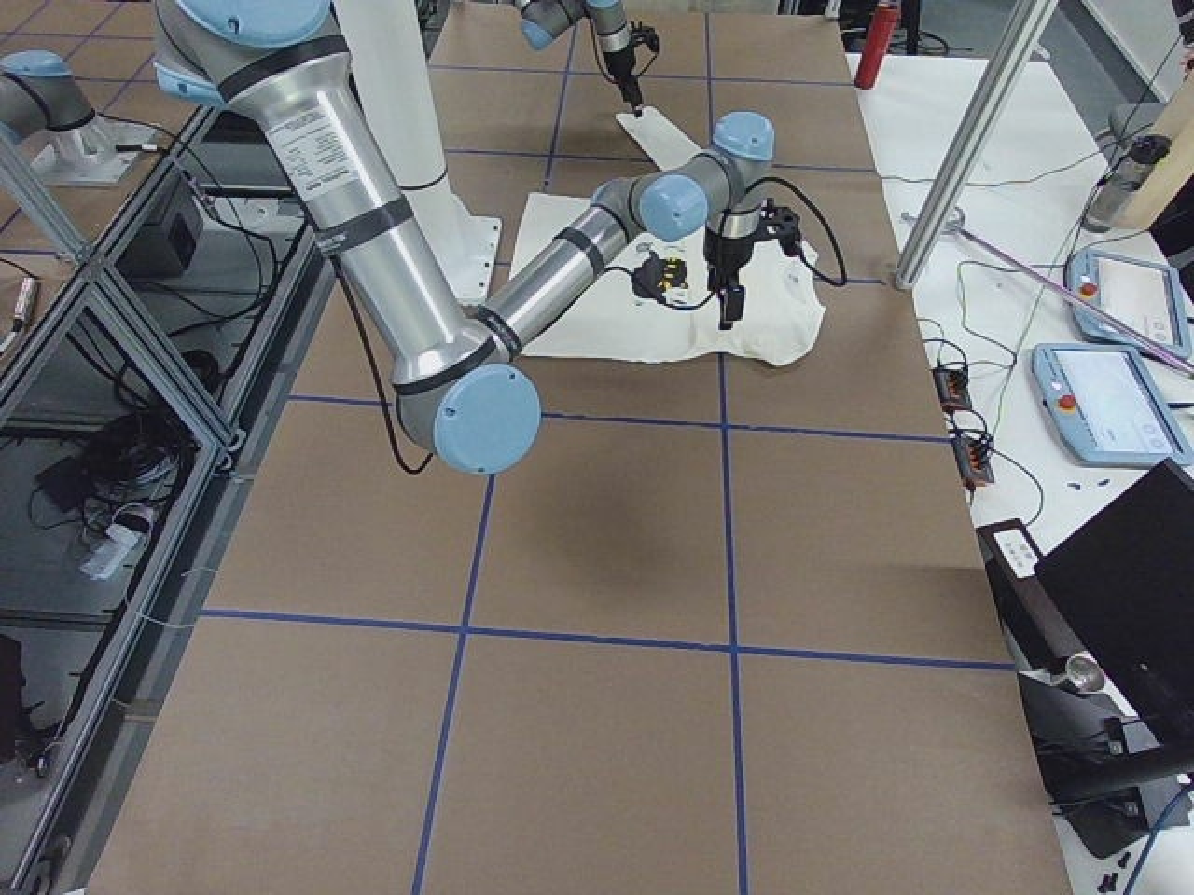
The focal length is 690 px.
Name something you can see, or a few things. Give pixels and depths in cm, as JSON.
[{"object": "reacher grabber stick", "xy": [957, 224], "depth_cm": 169.3}, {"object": "red cylinder bottle", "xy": [883, 28], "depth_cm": 196.1}, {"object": "black monitor", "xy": [1116, 599], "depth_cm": 88.1}, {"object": "grey aluminium frame post", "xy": [965, 161], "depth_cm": 118.6}, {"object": "black box under rack", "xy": [163, 247], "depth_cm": 241.1}]
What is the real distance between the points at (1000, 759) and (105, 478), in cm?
223.0
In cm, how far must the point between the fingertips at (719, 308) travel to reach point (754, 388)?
21.9
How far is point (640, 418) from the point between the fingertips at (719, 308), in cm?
24.3
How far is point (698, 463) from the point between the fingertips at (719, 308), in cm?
26.5
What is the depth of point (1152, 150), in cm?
155.6
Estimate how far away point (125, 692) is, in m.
1.78
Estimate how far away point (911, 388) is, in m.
1.28
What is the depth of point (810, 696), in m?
0.97
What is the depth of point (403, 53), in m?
1.09
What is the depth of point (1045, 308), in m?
1.56
